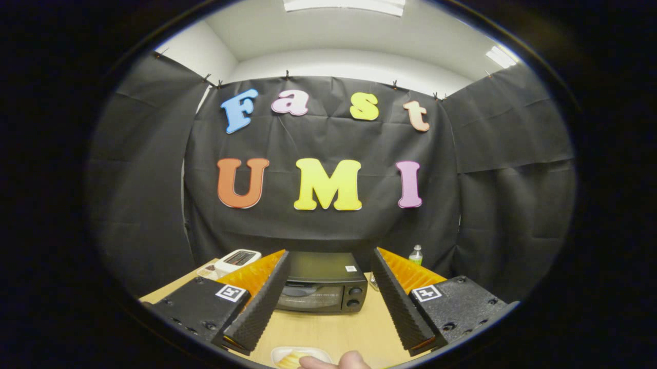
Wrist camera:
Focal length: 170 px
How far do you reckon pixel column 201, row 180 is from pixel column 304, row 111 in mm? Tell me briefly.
About 790 millimetres.

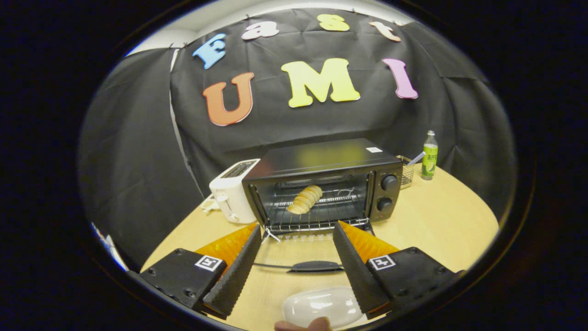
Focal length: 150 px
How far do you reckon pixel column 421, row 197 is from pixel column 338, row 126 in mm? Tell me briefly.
About 487 millimetres.

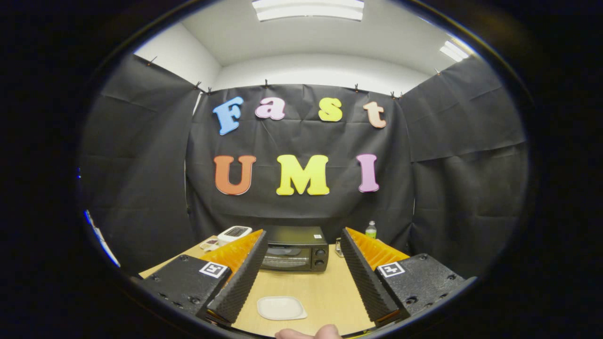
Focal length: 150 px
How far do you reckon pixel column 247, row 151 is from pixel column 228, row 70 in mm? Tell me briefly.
About 1471 millimetres.

